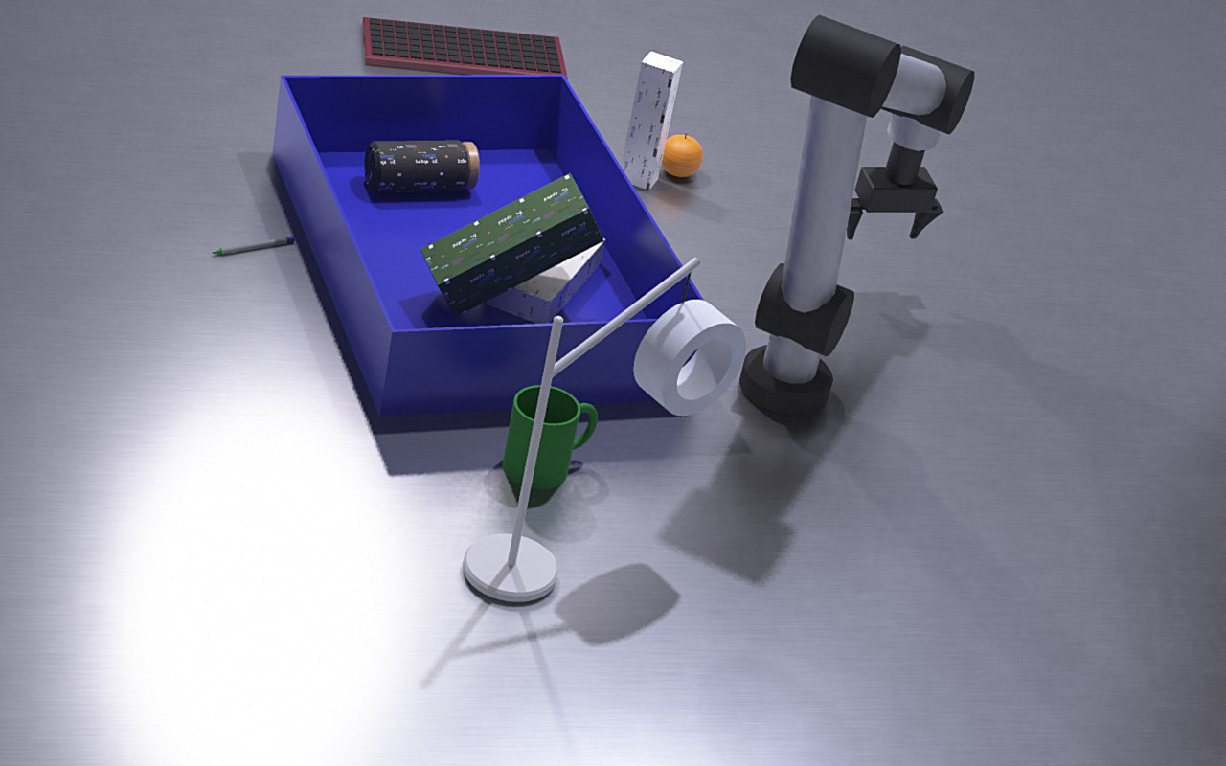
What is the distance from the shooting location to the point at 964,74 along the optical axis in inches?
114.09

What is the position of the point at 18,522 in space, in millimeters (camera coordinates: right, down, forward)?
(-624, 146, 2445)

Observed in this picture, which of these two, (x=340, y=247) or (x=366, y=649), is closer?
(x=366, y=649)

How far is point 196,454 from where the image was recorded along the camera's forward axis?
8.502 feet

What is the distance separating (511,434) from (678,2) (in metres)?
1.34

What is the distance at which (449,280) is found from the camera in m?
2.84

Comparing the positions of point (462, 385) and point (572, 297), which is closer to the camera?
point (462, 385)

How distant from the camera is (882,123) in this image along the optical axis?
3.55m

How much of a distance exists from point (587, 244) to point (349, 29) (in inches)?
31.20

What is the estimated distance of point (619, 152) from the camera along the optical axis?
3327 millimetres

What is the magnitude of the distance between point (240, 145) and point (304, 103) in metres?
0.11

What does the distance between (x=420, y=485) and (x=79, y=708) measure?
518 millimetres

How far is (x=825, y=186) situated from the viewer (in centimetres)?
263.3

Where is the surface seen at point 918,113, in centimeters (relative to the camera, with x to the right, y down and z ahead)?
(37.8, -33.4, 288.6)

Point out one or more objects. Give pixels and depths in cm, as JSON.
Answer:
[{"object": "mug", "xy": [552, 438], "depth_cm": 260.7}, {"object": "box", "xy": [650, 119], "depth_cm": 319.5}]

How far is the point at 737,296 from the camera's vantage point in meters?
3.06

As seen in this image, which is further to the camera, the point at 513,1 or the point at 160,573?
the point at 513,1

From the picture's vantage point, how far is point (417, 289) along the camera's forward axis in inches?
115.65
